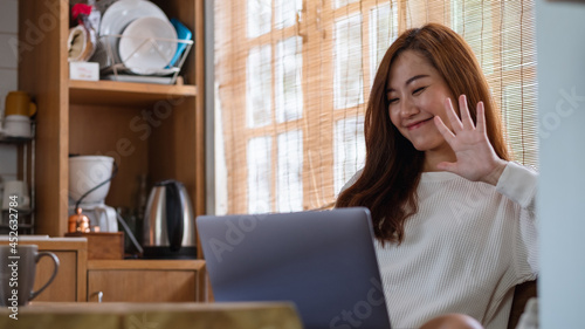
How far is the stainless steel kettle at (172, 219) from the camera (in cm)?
281.6
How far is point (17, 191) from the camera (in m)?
2.998
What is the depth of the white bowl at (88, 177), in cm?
291.4
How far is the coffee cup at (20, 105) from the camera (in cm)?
299.0
